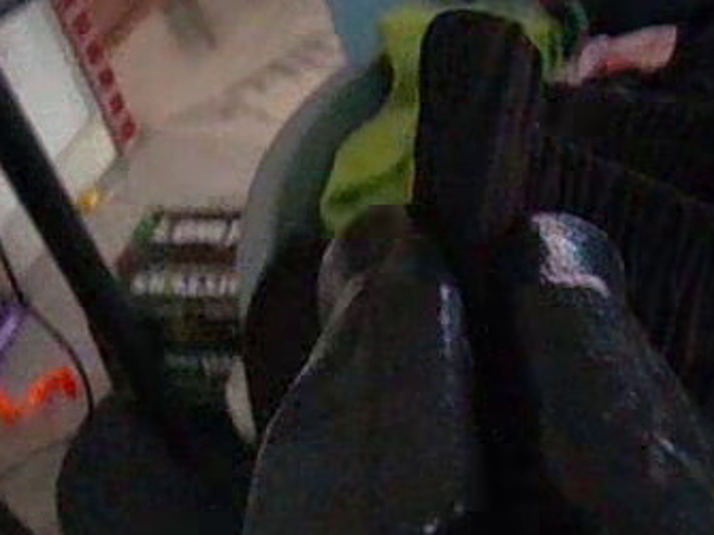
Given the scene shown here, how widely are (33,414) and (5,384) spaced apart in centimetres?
6.9

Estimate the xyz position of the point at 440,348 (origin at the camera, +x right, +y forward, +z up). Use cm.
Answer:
(0.7, 6.8, -0.6)

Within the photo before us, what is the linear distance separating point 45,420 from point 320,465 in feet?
3.451

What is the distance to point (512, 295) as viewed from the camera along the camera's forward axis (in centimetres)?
7.8

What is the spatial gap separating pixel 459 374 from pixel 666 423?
15 millimetres

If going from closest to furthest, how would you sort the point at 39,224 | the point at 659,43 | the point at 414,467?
the point at 414,467, the point at 659,43, the point at 39,224

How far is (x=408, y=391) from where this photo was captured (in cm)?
6.4

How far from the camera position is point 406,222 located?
0.291 ft

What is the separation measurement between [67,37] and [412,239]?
4.397ft

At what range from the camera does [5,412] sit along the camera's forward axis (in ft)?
3.460

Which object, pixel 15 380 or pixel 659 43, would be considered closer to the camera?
pixel 659 43

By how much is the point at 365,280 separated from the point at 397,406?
19 mm

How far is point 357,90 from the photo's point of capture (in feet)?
1.274

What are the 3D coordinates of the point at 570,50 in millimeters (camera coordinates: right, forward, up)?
(97, 381, 98)

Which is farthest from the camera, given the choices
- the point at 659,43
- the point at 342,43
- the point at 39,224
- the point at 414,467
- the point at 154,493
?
the point at 154,493

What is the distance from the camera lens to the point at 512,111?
93 mm

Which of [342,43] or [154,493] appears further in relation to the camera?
[154,493]

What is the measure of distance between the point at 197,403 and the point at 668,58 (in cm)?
73.2

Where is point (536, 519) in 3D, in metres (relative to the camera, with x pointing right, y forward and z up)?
(0.013, 0.062, -0.018)

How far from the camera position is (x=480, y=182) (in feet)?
0.294

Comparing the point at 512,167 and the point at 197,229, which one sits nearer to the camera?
the point at 512,167

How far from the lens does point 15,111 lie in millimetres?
672

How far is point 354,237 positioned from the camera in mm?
89
